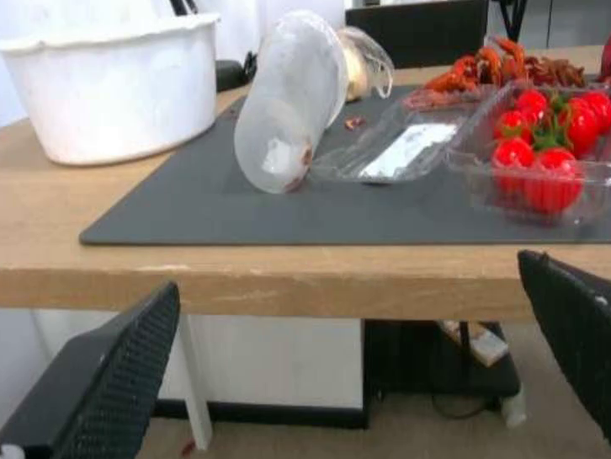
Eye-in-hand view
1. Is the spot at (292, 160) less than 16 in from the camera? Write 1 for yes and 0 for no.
1
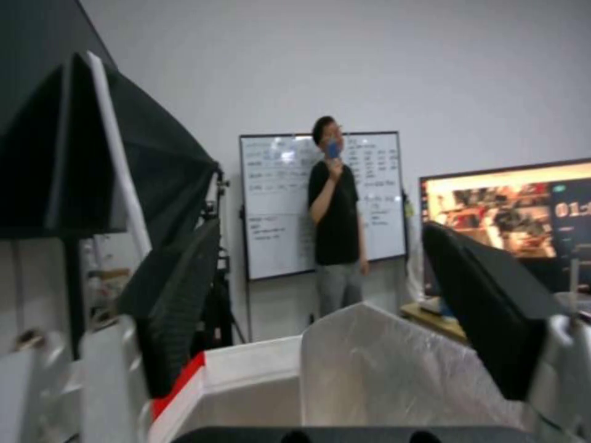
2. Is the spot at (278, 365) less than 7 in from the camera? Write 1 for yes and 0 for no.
0
